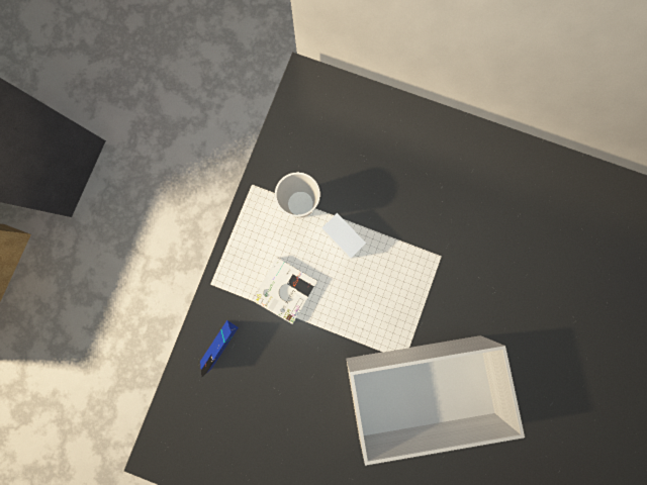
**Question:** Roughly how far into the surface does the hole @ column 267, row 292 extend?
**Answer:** 0.2 inches.

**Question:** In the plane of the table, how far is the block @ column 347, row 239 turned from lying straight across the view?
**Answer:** 46 deg.

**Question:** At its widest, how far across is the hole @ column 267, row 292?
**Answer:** 0.6 inches.

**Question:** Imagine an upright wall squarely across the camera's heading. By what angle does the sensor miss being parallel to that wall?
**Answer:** 85 deg.

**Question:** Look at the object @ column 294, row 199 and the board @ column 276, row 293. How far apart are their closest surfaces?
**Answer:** 3.3 inches.

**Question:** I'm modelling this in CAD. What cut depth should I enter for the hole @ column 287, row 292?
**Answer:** 0.4 inches.

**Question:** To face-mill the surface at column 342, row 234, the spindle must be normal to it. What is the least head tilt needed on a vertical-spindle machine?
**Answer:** 0 deg.

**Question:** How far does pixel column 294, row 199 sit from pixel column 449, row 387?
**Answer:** 18.3 inches.

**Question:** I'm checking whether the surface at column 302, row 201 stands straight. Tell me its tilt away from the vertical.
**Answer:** 90 deg.

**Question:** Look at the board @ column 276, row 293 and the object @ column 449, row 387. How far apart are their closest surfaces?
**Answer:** 4.8 inches.

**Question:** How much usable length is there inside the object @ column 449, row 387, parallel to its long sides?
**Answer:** 9.9 inches.

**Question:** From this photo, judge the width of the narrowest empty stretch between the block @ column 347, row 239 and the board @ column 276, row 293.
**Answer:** 2.9 inches.

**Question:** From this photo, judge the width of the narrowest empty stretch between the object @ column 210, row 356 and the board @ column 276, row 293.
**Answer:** 2.4 inches.

